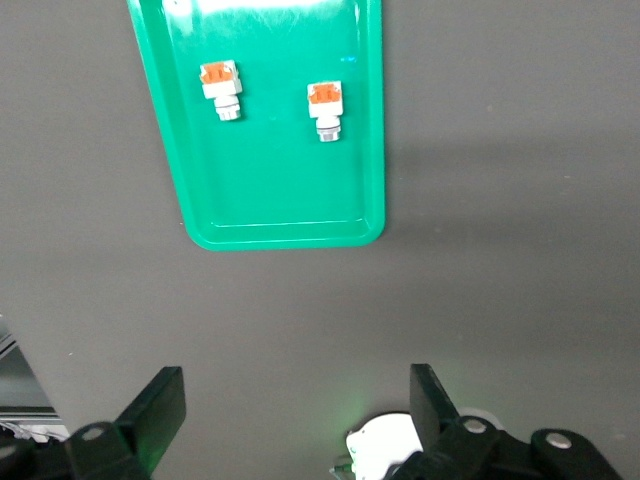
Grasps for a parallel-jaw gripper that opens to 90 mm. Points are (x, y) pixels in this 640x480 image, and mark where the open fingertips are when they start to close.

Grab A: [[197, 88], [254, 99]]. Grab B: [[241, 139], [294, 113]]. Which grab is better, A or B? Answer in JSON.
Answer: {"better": "A", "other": "misses"}

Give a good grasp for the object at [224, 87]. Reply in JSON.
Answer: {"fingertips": [[220, 124], [242, 53]]}

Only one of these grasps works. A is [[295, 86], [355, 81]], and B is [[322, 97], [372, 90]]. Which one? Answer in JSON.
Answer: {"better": "A", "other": "finger_hits_object"}

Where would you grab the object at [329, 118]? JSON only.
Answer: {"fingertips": [[304, 113], [352, 108]]}

